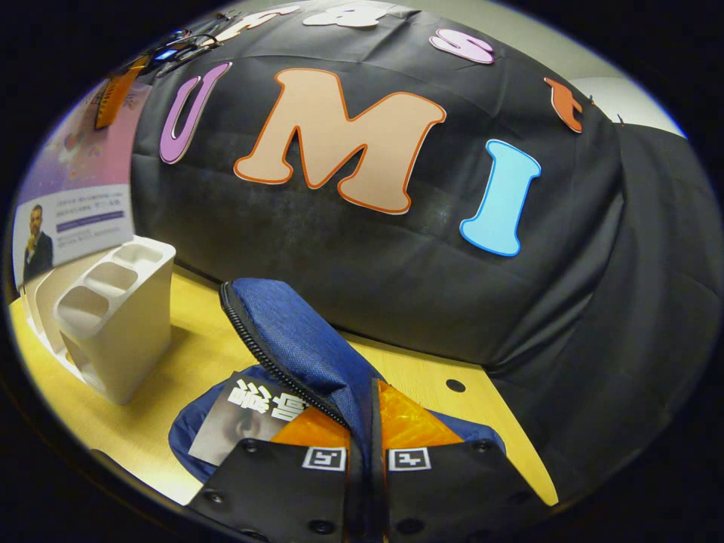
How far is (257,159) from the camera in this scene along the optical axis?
399 mm

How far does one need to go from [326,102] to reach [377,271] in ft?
1.350

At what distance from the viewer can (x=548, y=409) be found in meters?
0.504

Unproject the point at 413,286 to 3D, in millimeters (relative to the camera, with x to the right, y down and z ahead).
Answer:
(111, 37, 508)

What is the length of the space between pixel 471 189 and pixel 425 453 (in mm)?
512

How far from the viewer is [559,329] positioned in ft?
1.735

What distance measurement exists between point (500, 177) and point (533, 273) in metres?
0.278

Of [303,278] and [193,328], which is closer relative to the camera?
[193,328]

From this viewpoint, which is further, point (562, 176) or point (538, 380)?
point (538, 380)

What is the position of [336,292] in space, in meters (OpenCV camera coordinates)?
(-0.055, 0.053, 0.523)

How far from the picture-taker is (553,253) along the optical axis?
48.1cm

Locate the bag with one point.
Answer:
[308,339]

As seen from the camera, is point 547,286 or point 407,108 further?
point 547,286

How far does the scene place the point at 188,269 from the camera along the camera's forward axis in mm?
550

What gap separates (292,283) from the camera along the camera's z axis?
1.713 feet

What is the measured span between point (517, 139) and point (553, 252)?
0.338 meters

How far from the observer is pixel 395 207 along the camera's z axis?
452 millimetres

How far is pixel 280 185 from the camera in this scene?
433 millimetres
